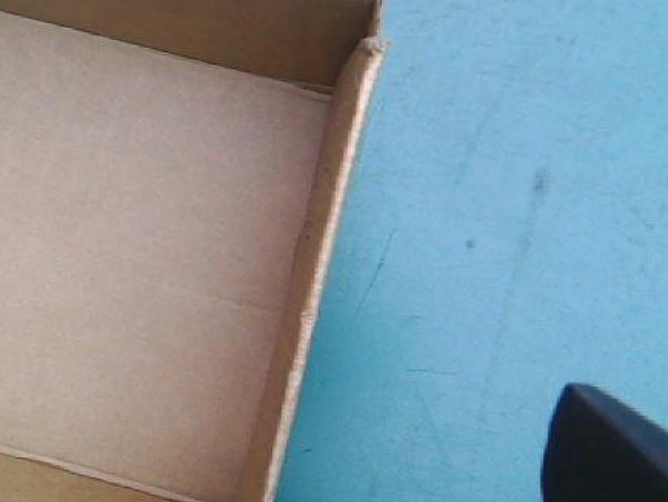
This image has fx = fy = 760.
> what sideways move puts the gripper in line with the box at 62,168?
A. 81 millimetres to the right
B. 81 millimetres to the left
B
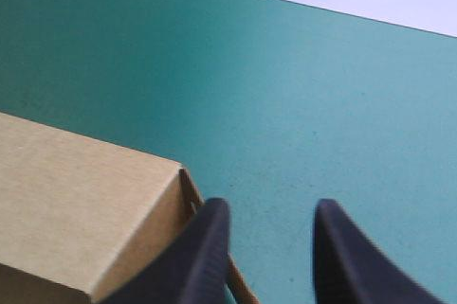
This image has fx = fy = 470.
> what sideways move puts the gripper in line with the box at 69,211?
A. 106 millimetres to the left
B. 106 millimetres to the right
A
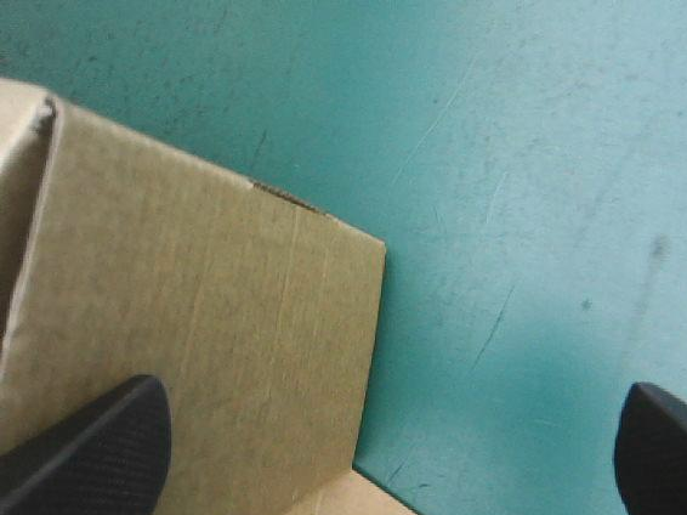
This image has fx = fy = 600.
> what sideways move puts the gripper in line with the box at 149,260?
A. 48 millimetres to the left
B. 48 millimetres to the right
A
